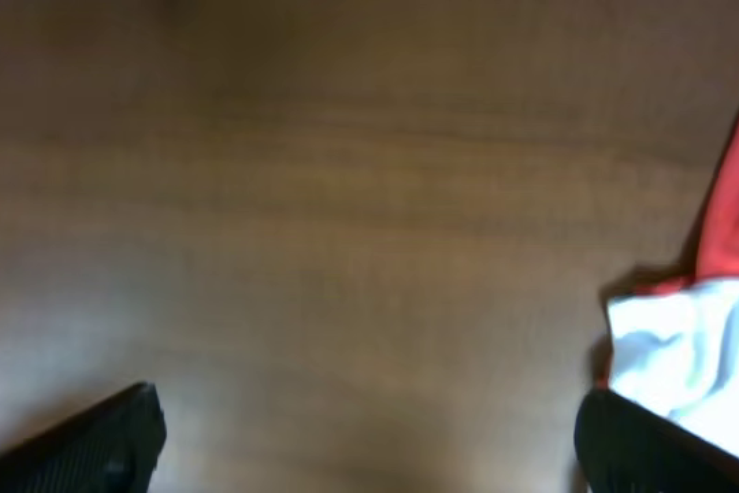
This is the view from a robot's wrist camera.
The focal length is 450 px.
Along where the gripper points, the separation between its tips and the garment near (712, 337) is 16 centimetres.
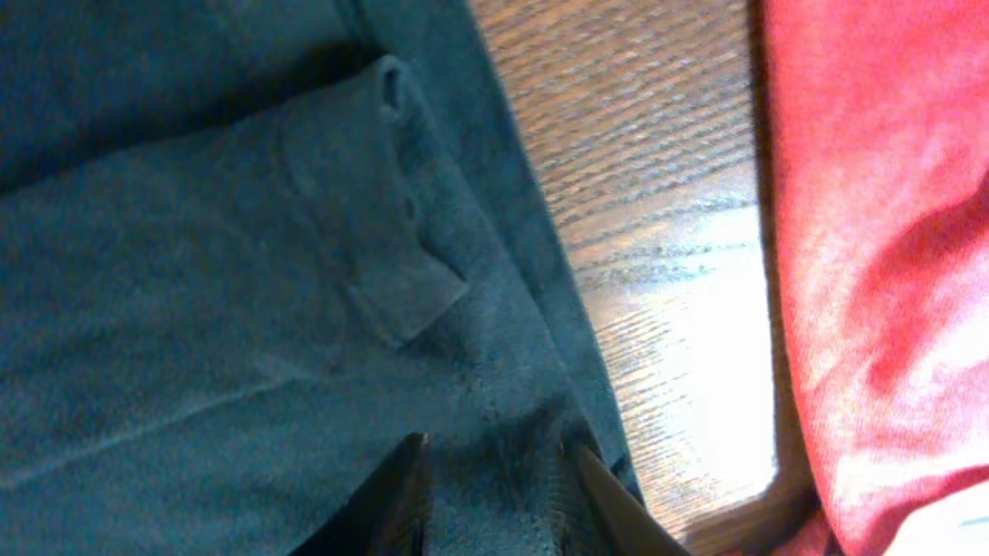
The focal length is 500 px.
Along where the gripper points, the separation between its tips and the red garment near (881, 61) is 4 centimetres.
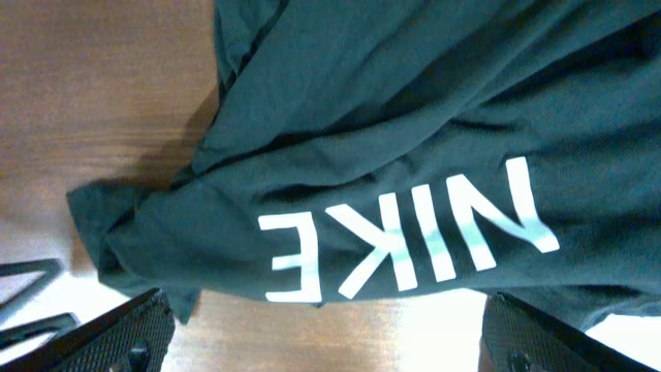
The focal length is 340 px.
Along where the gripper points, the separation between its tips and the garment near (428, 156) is 19 centimetres.
